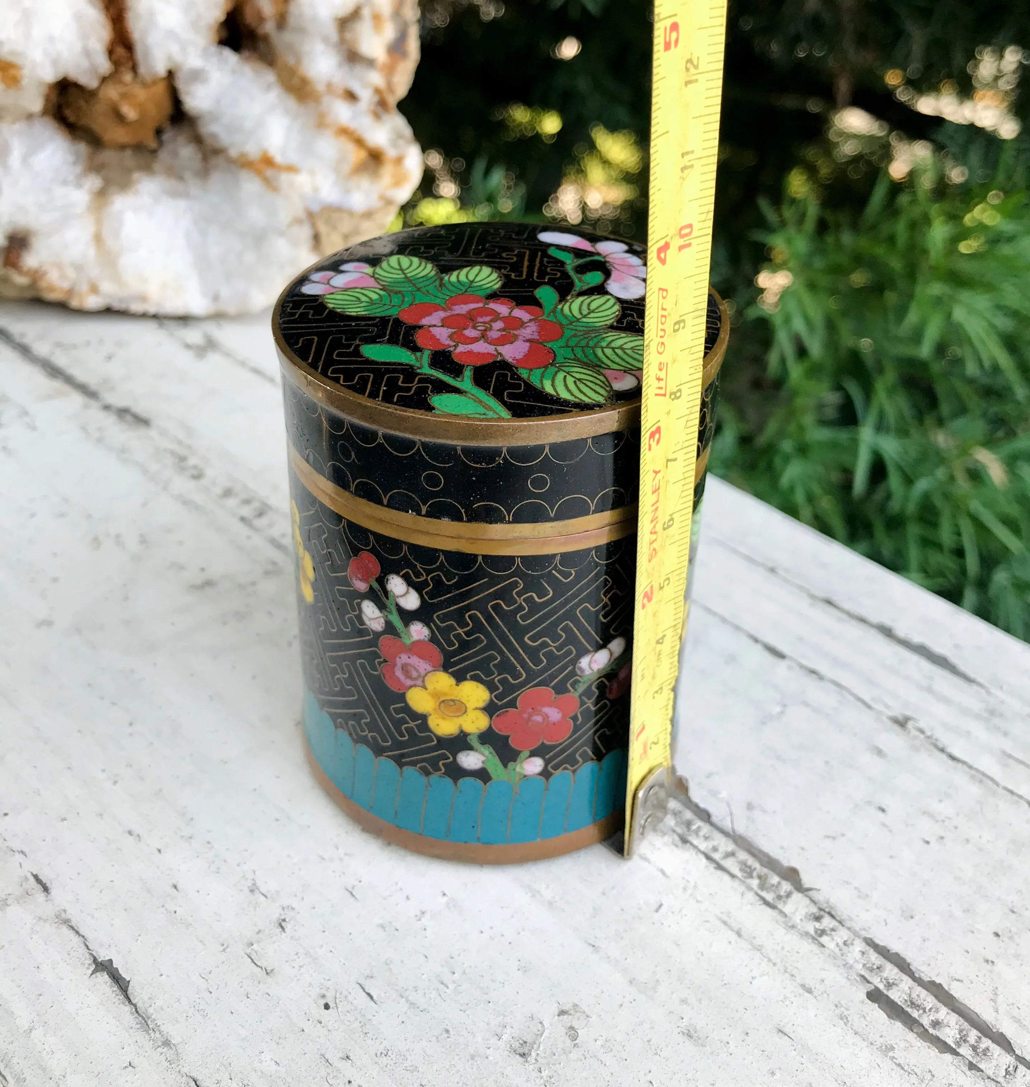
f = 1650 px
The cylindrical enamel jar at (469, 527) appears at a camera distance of 249 millimetres.
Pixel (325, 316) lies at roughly 263 millimetres from the camera.
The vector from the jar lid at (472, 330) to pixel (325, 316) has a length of 24 millimetres.
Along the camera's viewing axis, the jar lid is 258 millimetres out.
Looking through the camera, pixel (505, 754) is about 271 millimetres away.
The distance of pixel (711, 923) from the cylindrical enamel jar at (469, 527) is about 84 millimetres.
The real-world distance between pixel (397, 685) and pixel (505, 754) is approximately 21 millimetres.
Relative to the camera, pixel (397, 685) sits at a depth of 268 millimetres.
